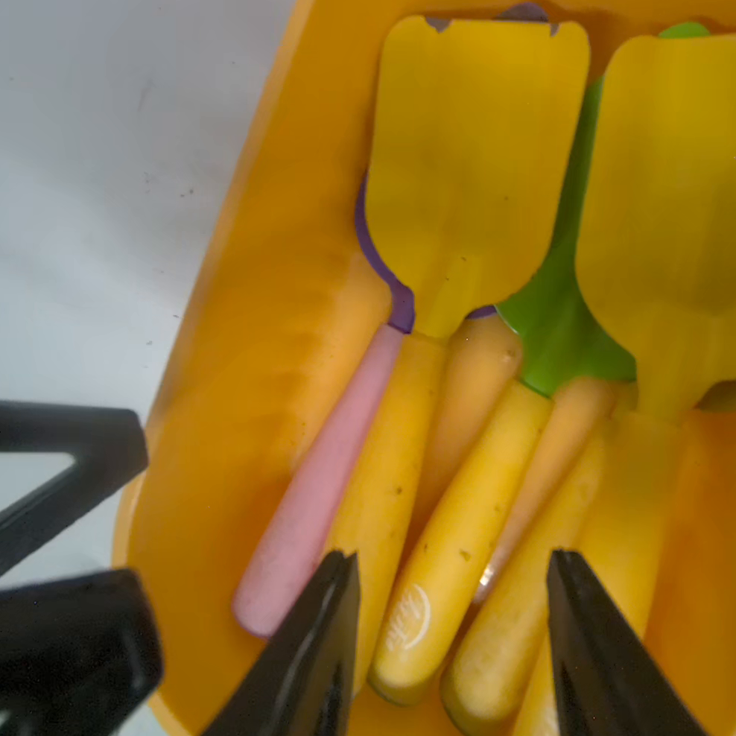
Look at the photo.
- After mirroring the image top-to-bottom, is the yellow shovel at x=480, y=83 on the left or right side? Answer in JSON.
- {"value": "right"}
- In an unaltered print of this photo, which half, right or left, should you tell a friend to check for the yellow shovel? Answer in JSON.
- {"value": "right"}
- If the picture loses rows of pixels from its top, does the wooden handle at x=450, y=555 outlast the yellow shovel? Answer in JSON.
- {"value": "yes"}
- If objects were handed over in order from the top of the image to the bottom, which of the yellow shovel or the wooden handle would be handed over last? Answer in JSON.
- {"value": "the wooden handle"}
